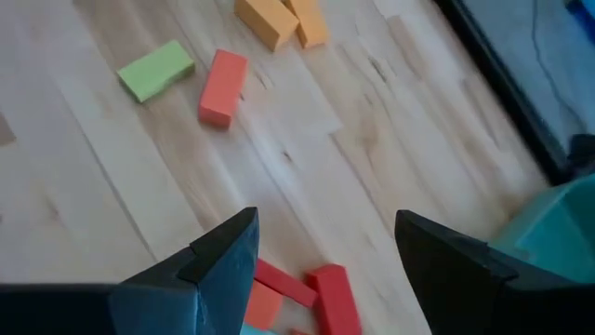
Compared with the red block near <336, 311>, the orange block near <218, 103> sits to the left in the photo.
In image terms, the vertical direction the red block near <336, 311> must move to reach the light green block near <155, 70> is up.
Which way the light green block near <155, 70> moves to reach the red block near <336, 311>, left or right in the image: right.
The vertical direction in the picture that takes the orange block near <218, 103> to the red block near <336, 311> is down.
